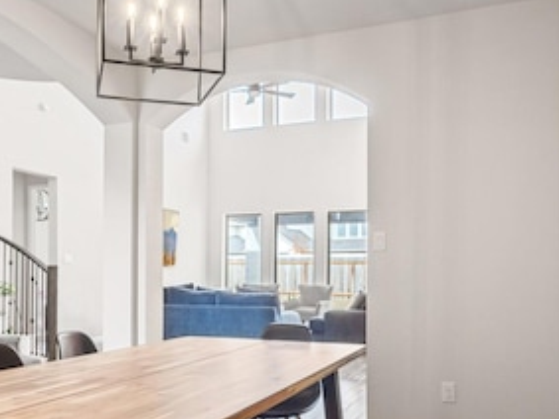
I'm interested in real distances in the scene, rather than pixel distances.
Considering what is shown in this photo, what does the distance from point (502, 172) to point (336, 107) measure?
24.0 feet

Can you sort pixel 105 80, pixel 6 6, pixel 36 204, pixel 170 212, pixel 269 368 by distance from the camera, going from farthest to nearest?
1. pixel 170 212
2. pixel 36 204
3. pixel 105 80
4. pixel 6 6
5. pixel 269 368

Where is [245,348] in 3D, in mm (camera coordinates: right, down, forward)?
(-162, 660, 2789)

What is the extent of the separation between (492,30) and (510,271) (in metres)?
1.41

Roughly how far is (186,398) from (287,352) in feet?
3.39

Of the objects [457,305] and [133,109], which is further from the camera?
[133,109]

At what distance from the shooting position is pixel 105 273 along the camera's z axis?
15.4 ft

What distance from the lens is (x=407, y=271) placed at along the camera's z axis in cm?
382

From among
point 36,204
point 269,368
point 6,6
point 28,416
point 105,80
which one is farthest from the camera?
point 36,204

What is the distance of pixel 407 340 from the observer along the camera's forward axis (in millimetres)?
3773

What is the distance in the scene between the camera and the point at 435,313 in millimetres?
3728

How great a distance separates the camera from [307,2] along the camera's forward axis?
3719 mm

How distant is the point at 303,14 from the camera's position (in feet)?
12.7

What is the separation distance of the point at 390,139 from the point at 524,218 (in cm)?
93

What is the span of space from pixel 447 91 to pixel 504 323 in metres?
1.42

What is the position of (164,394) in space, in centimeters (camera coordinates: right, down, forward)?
(-33, 53, 167)

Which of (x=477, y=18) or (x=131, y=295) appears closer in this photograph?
(x=477, y=18)

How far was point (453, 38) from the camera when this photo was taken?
3867mm

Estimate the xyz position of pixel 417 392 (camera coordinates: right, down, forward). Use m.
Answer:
(0.85, 1.14, 3.71)

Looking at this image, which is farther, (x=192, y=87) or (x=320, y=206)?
(x=320, y=206)

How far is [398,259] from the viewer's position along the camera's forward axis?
12.6 feet

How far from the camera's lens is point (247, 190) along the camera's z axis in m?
11.2

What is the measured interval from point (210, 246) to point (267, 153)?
6.56 ft
